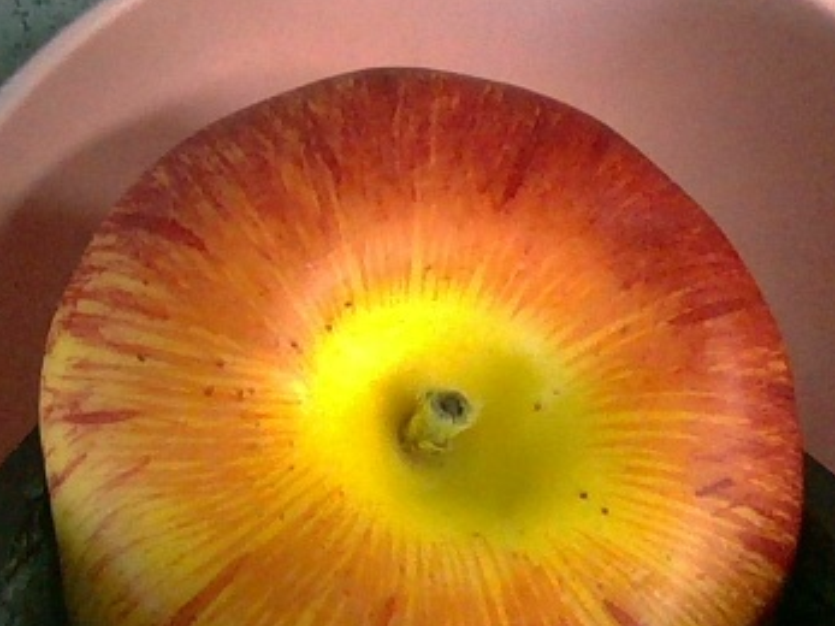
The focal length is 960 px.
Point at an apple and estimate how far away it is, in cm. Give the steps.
Location: (419, 400)
Edges: (42, 424), (797, 424)
Size in pixels = 797 − 42 = 755 px
True size ≈ 6.1 cm
Depth = focal length × true size ÷ size in pixels = 960 × 6.1 ÷ 755 = 7.8 cm
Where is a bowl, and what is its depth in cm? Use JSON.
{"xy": [804, 131], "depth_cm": 11.1}
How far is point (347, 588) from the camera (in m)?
0.07
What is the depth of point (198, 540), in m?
0.07
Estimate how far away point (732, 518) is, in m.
0.07
